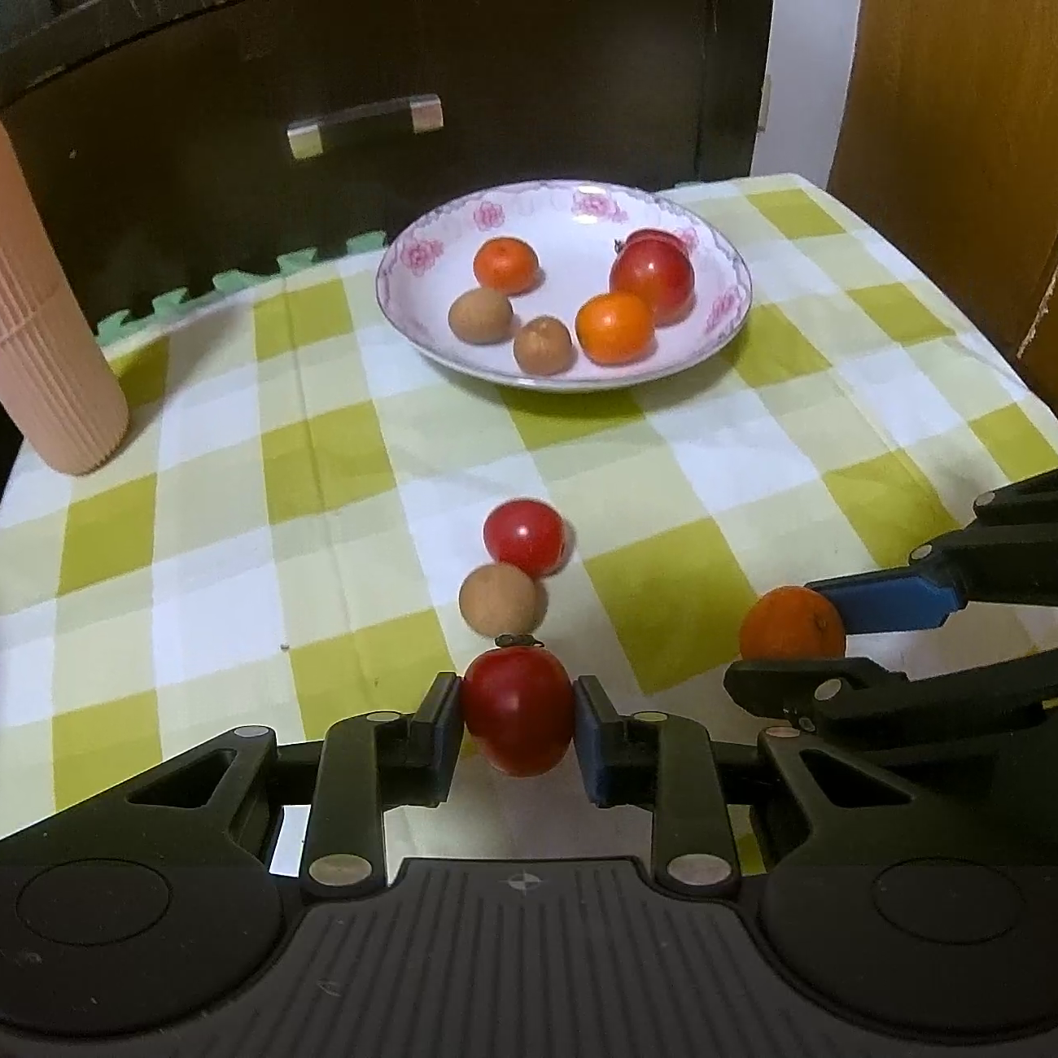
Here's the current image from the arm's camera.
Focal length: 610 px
Between the red fruit at (653,269) and the floral plate at (572,222), the greater distance from the camera belongs to the floral plate.
In reality, the red tomato at (518,696) is 0.033 metres wide.
Of the red tomato at (518,696) and the tall pink ribbed cylinder at (38,380), the more distant from the viewpoint is the tall pink ribbed cylinder.
